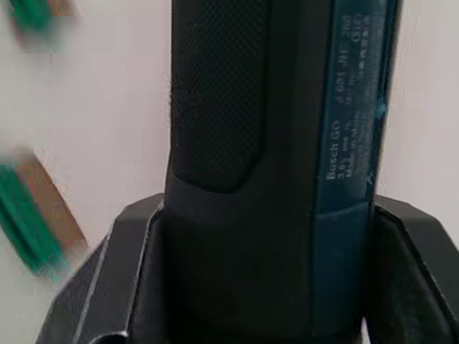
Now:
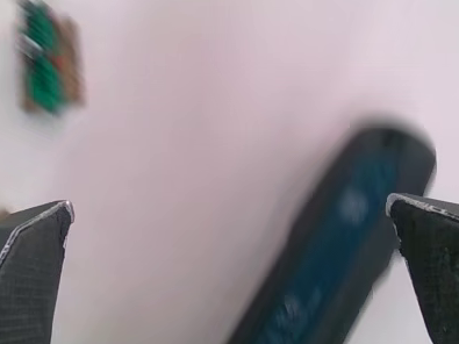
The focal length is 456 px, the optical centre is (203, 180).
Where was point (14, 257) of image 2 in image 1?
on the gripper
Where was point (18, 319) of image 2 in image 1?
on the gripper
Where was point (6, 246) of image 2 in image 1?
on the gripper
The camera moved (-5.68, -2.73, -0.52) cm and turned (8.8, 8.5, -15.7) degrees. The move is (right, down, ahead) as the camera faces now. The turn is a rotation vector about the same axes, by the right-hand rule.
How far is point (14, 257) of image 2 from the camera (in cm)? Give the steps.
Same point in image 1: it moves with the camera, so can't triangulate
Depth by eye ~ 7.2 cm
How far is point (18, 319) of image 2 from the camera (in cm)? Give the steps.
Same point in image 1: it moves with the camera, so can't triangulate
Depth by eye ~ 7.2 cm
